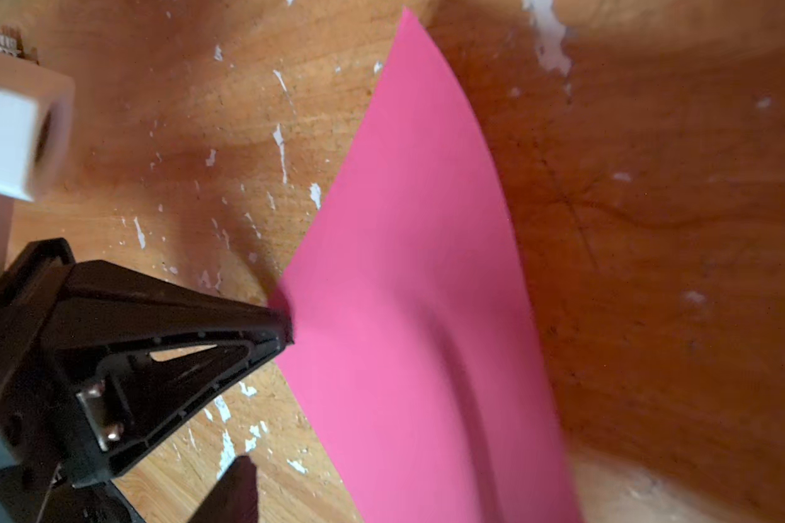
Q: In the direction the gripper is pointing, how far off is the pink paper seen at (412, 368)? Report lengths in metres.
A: 0.042 meters
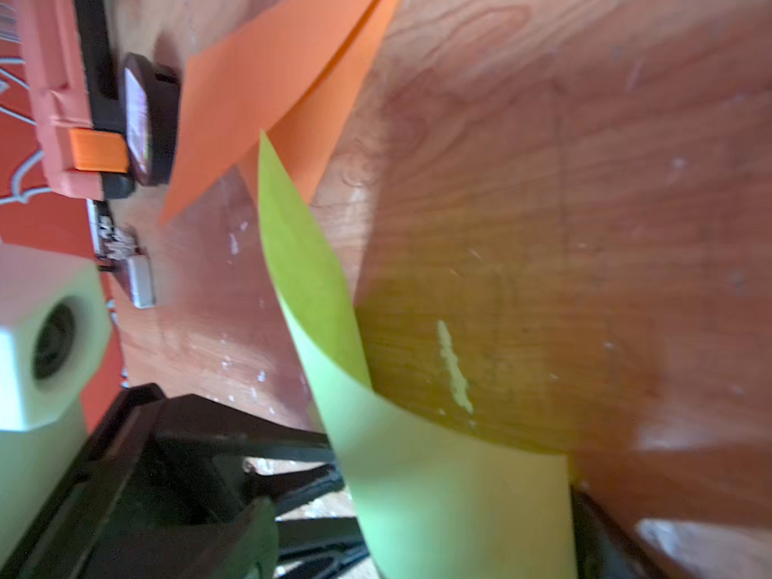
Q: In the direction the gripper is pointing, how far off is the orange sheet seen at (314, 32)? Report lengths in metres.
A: 0.111 meters
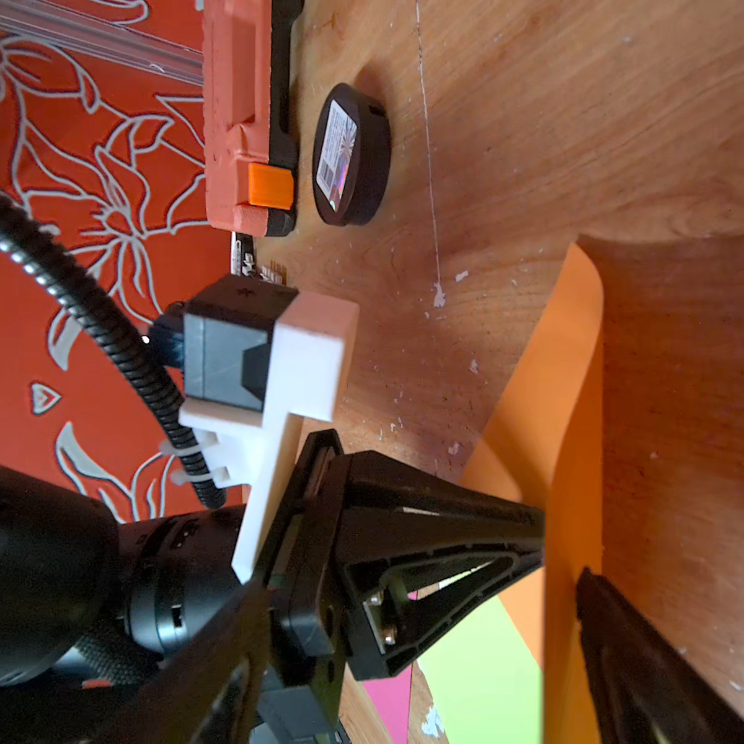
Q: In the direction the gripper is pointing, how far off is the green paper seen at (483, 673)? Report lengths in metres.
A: 0.060 meters
